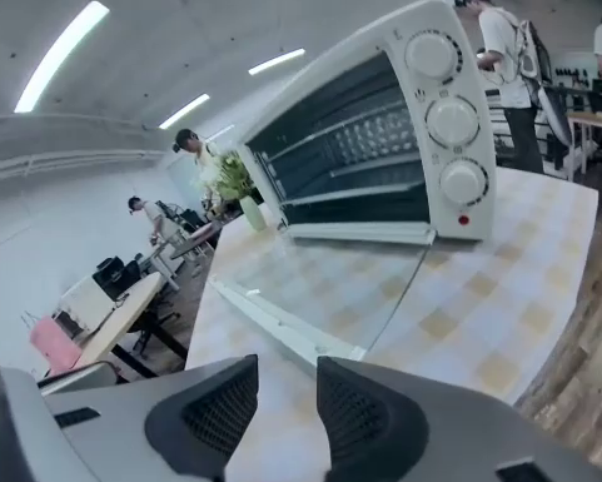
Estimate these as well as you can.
viewer distance to the spot at pixel x=452, y=213 ... 0.20 metres
which farther the spot at pixel x=199, y=415 vs the spot at pixel x=431, y=251 ... The spot at pixel x=431, y=251
the spot at pixel x=267, y=199 depth value ... 0.46 metres
closer one (the spot at pixel x=183, y=296, the spot at pixel x=237, y=319) ... The spot at pixel x=237, y=319
